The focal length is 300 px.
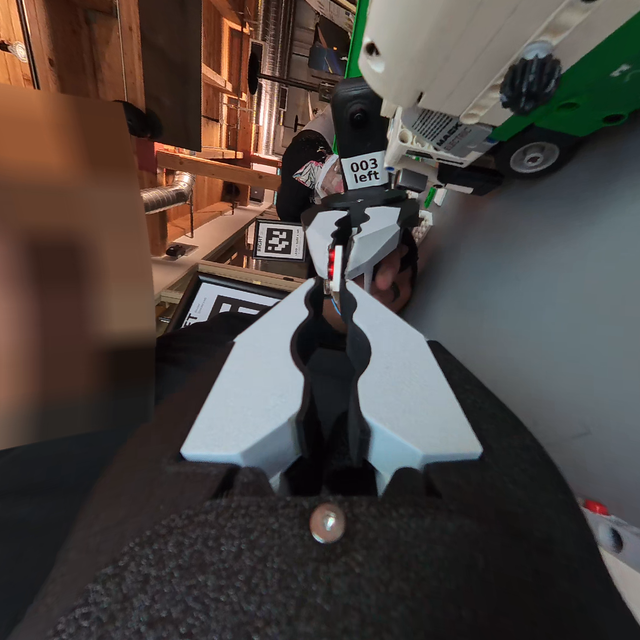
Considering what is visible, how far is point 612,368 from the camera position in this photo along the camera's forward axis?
95 mm

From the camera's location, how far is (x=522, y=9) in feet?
0.21

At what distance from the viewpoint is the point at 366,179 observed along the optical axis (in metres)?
0.27

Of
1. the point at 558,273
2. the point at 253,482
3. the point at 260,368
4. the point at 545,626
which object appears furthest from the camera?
the point at 558,273

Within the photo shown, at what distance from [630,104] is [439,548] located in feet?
0.43

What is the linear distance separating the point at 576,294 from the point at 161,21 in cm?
475.1

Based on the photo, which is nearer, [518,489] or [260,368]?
[518,489]

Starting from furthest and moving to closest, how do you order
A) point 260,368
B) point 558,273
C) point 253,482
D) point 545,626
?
1. point 558,273
2. point 260,368
3. point 253,482
4. point 545,626

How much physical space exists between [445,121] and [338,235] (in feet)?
0.29

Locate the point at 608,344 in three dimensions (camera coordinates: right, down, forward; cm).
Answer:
(9.8, 0.8, 9.7)

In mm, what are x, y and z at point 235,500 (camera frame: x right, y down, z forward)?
(-15, 31, 54)

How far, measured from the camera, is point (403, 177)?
157mm

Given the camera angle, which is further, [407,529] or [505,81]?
[505,81]

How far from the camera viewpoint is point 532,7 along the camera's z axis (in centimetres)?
6.4

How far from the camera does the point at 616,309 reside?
96mm

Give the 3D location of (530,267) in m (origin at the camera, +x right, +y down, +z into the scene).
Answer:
(0.101, -0.025, 0.139)

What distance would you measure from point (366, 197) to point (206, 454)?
8.95 inches

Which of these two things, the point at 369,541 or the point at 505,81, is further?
the point at 505,81

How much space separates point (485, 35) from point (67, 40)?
4435 mm

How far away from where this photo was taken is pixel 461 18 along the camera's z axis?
0.233 ft

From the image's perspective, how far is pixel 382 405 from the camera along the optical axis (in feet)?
0.24

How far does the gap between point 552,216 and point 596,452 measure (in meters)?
0.10

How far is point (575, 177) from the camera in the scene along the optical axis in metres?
0.12
